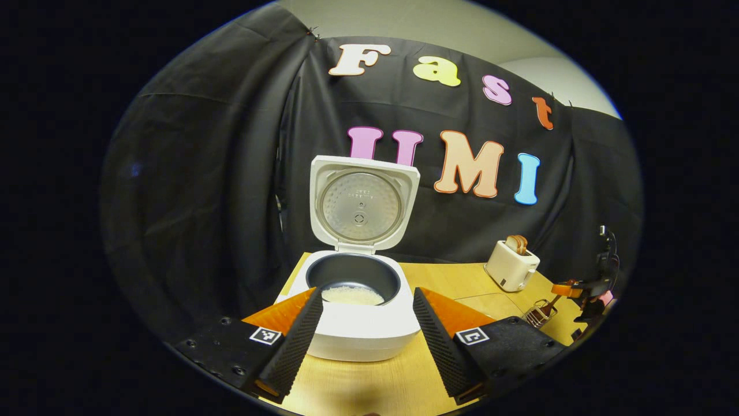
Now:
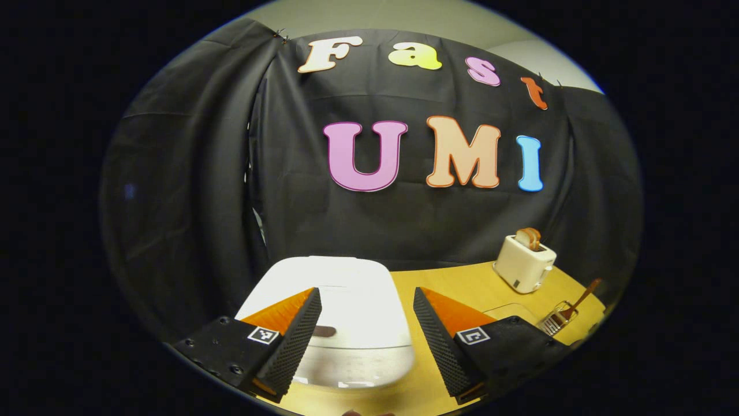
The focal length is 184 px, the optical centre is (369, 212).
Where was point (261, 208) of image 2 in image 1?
[283, 196]
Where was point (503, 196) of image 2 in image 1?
[500, 206]
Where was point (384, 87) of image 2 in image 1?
[407, 99]
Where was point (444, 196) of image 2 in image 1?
[447, 201]
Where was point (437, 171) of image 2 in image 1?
[444, 179]
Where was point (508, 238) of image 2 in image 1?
[499, 242]
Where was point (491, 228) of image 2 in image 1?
[486, 233]
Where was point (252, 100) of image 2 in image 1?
[286, 96]
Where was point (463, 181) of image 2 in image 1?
[465, 190]
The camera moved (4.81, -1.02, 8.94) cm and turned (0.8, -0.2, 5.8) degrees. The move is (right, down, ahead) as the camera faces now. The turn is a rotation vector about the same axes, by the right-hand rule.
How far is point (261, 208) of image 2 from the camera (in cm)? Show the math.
Match in image 1: (283, 196)
Lens distortion: too large to triangulate
Depth ≈ 60.1 cm
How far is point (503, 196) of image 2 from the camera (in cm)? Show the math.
Match in image 1: (500, 206)
Lens distortion: too large to triangulate
Depth ≈ 60.7 cm
